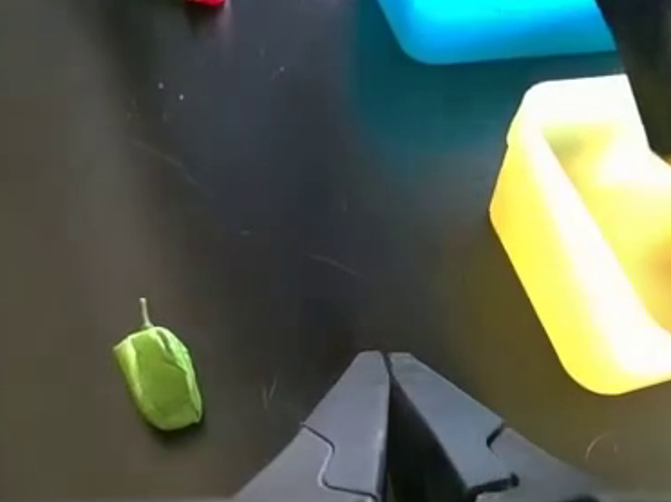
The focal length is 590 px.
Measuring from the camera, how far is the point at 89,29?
13.06 inches

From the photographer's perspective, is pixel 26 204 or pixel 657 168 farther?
pixel 657 168

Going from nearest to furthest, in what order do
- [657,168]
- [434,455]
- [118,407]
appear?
1. [434,455]
2. [118,407]
3. [657,168]

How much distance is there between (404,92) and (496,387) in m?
0.18

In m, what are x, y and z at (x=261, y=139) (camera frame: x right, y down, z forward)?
(-0.038, -0.056, 0.303)

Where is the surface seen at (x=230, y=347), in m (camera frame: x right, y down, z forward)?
(-0.043, 0.040, 0.239)

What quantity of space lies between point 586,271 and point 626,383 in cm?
4.8

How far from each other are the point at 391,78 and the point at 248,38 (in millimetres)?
86

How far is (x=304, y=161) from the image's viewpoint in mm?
299

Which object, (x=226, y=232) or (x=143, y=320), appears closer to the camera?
(x=143, y=320)

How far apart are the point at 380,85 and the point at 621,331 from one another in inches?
7.64

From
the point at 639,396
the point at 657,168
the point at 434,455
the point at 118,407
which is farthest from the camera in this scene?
the point at 657,168

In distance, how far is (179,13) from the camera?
0.35 m

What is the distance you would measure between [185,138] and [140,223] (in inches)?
2.17

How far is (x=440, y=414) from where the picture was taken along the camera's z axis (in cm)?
7.7

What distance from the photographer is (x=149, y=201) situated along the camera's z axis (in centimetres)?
27.3

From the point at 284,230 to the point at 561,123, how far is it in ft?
0.44

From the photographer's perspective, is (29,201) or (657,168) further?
(657,168)

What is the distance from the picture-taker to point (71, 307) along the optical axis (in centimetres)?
23.9

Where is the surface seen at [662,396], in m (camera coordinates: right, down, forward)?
(0.143, 0.063, 0.251)

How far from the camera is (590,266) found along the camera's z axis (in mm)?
217

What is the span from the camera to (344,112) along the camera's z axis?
1.054 feet

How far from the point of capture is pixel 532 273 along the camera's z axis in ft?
0.85
